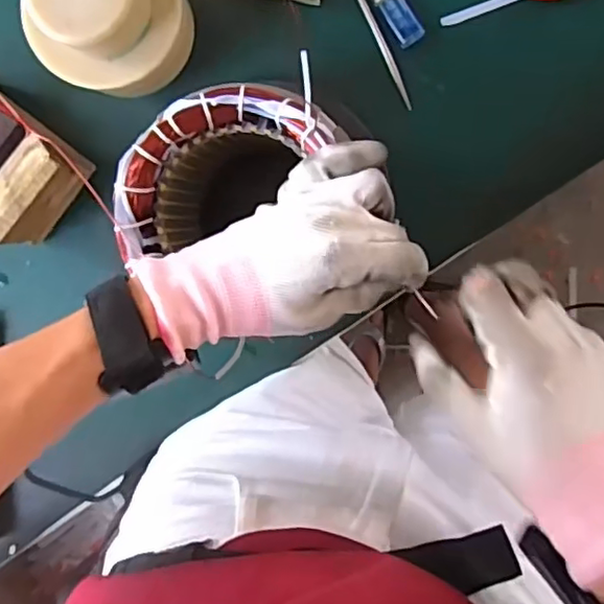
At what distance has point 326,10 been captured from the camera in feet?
1.617

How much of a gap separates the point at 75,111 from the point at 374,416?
14.39 inches

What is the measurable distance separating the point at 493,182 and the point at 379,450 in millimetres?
243

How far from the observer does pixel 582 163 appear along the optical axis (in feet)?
1.685

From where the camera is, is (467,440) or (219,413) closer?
(467,440)

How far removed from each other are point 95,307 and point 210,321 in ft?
0.186

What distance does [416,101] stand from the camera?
1.662ft

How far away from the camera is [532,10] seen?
0.485 m

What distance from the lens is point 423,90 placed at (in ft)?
1.657

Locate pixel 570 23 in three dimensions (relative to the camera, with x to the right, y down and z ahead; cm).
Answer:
(21.3, -22.2, 48.3)

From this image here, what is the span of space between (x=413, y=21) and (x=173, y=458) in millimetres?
386

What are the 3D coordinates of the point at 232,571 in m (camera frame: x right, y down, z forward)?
(-0.035, 0.137, 0.341)

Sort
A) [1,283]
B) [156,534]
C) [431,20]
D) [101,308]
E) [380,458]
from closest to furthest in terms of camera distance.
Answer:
[101,308] < [156,534] < [380,458] < [431,20] < [1,283]

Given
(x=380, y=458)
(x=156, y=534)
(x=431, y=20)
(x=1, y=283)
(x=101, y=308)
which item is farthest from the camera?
(x=1, y=283)

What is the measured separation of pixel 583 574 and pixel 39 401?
267 mm

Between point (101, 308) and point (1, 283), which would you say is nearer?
point (101, 308)

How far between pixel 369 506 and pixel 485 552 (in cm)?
8.9

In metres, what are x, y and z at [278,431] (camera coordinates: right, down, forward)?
(-0.017, 0.092, 0.468)

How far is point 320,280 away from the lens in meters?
0.324

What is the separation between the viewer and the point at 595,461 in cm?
32.1

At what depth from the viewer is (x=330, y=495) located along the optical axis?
0.403m

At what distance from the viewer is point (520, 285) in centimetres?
32.0

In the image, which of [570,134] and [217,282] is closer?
[217,282]
